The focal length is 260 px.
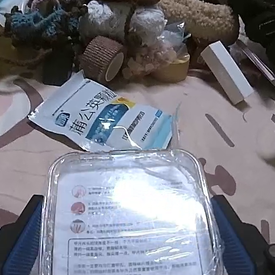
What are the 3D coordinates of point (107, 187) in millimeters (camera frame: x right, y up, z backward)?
(-13, -22, -114)

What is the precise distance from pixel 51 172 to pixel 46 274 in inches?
1.89

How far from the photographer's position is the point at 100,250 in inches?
3.77

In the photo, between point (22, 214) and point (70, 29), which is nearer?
point (22, 214)

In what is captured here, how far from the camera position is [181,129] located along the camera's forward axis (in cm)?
20.8

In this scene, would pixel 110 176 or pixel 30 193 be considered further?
pixel 30 193

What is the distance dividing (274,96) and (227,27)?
0.097m

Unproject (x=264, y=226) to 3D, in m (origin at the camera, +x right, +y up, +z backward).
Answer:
(0.089, -0.062, -0.158)

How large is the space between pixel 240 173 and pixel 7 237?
166 millimetres

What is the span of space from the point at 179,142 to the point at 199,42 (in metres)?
0.129

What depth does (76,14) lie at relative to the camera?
20.4 centimetres

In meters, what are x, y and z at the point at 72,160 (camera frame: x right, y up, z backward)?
(-0.031, -0.011, -0.122)

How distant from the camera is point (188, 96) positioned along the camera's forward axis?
0.242 metres

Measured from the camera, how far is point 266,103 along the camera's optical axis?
0.263 metres

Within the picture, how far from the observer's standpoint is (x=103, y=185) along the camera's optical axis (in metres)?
0.115

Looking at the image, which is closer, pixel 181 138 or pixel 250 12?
pixel 181 138

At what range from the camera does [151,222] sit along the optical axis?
10.4 cm

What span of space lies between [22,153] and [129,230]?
0.323ft

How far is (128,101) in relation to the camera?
8.06 inches

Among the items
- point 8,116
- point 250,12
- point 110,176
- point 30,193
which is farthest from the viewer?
point 250,12

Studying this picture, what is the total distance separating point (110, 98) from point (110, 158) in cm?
8.7

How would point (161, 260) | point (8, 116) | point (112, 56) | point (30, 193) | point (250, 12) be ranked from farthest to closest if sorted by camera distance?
point (250, 12), point (112, 56), point (8, 116), point (30, 193), point (161, 260)

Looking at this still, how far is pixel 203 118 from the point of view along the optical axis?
0.734 ft
